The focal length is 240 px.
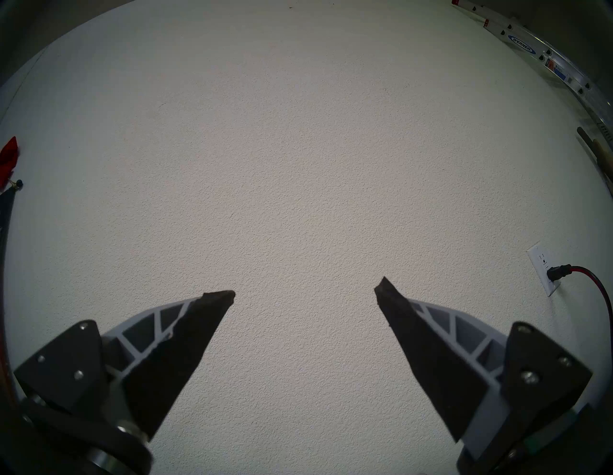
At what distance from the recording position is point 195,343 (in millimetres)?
83

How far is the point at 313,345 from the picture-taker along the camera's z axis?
0.332 meters

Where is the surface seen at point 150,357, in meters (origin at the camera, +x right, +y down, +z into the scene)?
(-0.044, 0.036, 0.060)

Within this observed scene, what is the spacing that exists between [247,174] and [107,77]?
62.4cm

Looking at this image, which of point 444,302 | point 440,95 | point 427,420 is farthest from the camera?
point 440,95

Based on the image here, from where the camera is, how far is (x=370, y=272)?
0.383 meters

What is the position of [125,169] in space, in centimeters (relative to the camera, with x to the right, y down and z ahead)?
(-36.4, -13.0, 43.3)

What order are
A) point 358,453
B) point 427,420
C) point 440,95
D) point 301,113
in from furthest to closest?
point 440,95 → point 301,113 → point 427,420 → point 358,453

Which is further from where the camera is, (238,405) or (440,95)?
(440,95)

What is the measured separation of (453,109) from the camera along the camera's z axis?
590 millimetres

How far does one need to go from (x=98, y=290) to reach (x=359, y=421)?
0.452 metres

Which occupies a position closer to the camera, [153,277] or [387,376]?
[387,376]

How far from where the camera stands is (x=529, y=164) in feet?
1.759

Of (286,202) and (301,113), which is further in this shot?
(301,113)

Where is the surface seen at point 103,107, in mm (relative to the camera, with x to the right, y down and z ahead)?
(-526, -330, 507)

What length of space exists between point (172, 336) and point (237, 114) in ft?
1.791

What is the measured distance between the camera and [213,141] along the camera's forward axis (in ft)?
1.557

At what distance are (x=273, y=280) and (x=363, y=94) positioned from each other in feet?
1.715

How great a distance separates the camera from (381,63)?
651 millimetres

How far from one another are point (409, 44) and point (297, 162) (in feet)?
2.407

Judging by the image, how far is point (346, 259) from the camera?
0.390m

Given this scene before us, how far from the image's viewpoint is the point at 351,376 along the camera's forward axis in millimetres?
317

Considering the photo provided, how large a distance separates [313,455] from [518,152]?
84.2 cm
